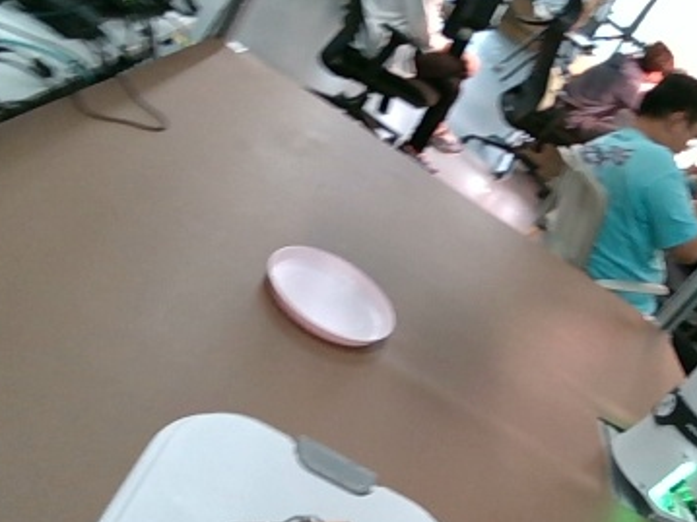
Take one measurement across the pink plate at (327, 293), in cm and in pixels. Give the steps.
Actual span ≈ 19.2 cm
Edges: (267, 263), (393, 333)
Span in pixels = √((393 - 267)² + (333 - 263)²) = 144 px
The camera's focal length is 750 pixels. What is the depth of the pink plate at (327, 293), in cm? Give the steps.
Distance from the camera = focal length × actual span / span in pixels = 750 × 19.2 / 144 = 100.0 cm
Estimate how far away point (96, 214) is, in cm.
87.9
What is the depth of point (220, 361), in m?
0.806
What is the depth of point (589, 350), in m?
1.427
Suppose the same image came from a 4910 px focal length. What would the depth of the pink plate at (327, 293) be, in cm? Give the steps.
Distance from the camera = focal length × actual span / span in pixels = 4910 × 19.2 / 144 = 654.7 cm
